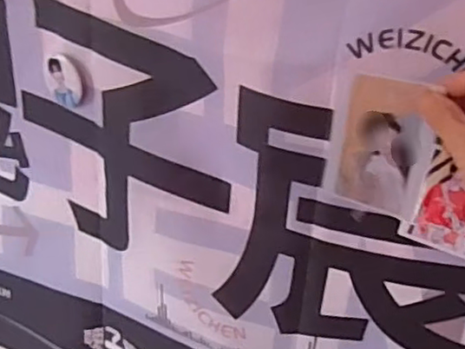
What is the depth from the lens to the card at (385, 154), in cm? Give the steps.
Opposite edges: (395, 80), (367, 212)
True span across the view ≈ 9.9 cm
Apparent span = √((395 - 367)² + (212 - 80)²) = 135 px
Focal length ≈ 620 px
Distance from the camera = focal length × true span / apparent span = 620 × 9.9 / 135 = 45.5 cm
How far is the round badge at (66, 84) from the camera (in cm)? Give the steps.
Opposite edges: (57, 53), (73, 109)
True span across the view ≈ 5.9 cm
Apparent span = √((73 - 57)² + (109 - 53)²) = 58 px
Distance from the camera = focal length × true span / apparent span = 620 × 5.9 / 58 = 63.1 cm
